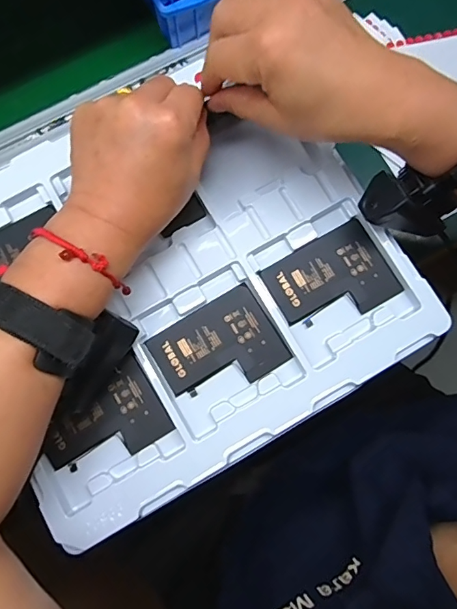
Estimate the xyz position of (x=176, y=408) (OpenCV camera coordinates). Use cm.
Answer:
(-3.8, 7.5, 33.5)

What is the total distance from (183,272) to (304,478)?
19.0cm

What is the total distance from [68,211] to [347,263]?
0.677ft

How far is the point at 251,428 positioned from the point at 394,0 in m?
0.52

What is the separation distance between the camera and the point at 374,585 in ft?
0.63

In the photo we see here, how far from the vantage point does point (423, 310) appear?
1.134 feet

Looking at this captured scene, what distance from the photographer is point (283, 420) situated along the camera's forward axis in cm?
32.9

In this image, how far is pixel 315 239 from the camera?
36.3 cm

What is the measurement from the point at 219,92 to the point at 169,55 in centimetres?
25.3

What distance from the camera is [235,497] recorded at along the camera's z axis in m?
0.52

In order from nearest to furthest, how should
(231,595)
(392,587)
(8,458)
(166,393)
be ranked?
(392,587), (8,458), (231,595), (166,393)

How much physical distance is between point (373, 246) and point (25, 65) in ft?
1.65

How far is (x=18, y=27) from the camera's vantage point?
0.55m

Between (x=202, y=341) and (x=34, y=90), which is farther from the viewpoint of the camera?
(x=34, y=90)

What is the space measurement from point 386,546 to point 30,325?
0.671ft

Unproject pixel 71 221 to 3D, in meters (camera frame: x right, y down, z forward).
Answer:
(-0.092, -0.049, 0.272)

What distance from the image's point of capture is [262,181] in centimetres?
36.6

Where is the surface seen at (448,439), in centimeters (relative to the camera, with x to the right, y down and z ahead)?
(13.3, 8.2, 27.9)

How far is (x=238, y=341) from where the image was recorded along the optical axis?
13.68 inches

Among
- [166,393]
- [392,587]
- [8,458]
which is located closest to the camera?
[392,587]

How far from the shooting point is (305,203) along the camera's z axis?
14.14 inches

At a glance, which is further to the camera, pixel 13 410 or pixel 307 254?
pixel 307 254
